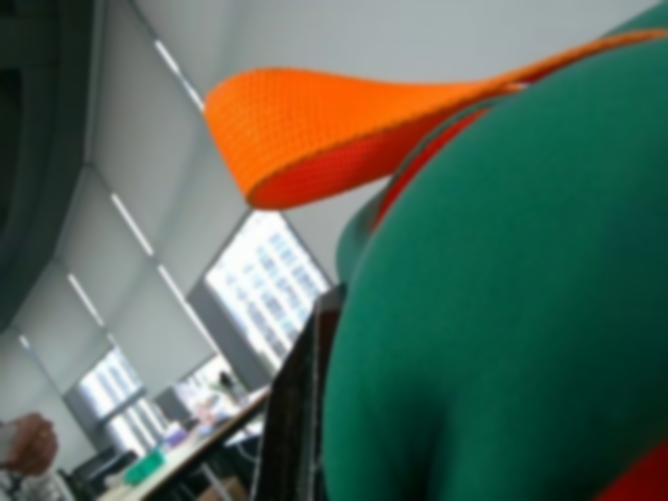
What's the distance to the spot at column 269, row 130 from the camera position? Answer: Roughly 2.7 inches.
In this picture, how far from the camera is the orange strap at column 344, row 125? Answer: 2.6 inches.
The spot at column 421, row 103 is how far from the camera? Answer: Depth: 2.7 inches.
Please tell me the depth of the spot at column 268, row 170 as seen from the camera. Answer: Estimated at 2.6 inches.
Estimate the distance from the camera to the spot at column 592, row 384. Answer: Around 1.9 inches.
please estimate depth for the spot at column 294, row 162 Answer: Roughly 2.6 inches.
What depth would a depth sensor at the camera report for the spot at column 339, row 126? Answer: The camera is 2.6 inches from the spot at column 339, row 126.
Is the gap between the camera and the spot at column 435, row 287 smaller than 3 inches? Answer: Yes.
